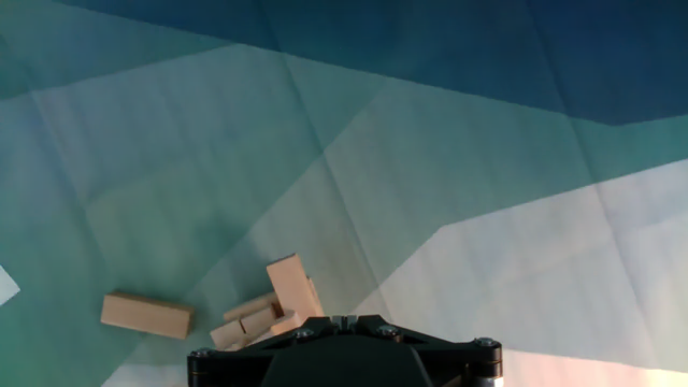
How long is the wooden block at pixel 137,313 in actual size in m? 0.077
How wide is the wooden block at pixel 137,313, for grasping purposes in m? 0.029
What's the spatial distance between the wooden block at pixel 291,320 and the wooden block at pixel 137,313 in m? 0.146
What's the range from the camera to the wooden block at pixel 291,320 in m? 0.379
